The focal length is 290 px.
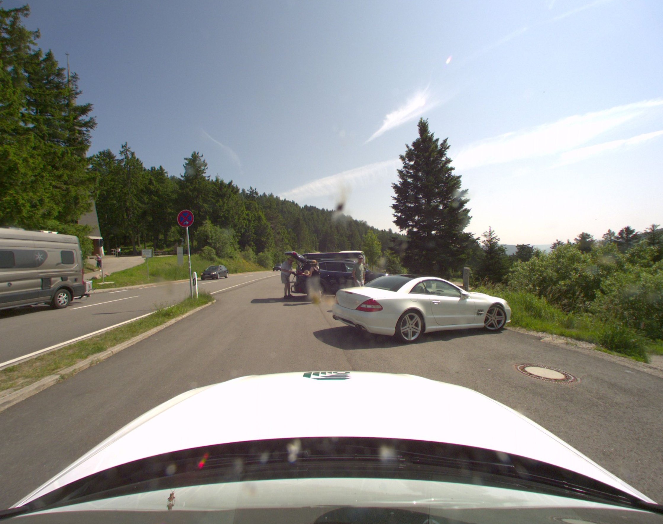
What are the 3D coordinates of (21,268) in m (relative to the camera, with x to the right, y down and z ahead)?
(-9.49, 0.19, 8.49)

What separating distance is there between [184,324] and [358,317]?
179 inches

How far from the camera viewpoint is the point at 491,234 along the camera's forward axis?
2863cm

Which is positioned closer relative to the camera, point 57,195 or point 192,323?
point 192,323

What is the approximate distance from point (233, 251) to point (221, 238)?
666 centimetres

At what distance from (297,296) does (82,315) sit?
7.27 meters

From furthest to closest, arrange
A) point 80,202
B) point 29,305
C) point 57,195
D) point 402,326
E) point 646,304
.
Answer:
point 80,202
point 57,195
point 646,304
point 29,305
point 402,326

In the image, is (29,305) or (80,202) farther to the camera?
(80,202)

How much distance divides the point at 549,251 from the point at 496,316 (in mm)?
19803

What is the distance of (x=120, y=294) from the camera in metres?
15.2

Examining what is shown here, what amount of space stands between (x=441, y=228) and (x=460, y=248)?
7.65 ft

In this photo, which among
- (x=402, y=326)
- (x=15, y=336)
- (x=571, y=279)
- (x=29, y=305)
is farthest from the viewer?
(x=571, y=279)

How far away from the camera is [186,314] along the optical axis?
320 inches

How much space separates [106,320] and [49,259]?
14.2 feet

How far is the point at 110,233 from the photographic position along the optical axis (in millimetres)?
55857

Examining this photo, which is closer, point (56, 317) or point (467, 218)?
point (56, 317)

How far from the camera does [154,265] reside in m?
32.9

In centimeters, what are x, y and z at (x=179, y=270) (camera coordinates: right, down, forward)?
(-1690, 93, 3131)

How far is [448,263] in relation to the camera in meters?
19.5

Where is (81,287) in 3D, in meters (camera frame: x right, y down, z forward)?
(-9.74, 1.00, 10.88)

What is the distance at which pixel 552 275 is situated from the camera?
61.7 feet

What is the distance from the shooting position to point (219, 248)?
4984 cm

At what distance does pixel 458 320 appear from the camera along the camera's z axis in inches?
247
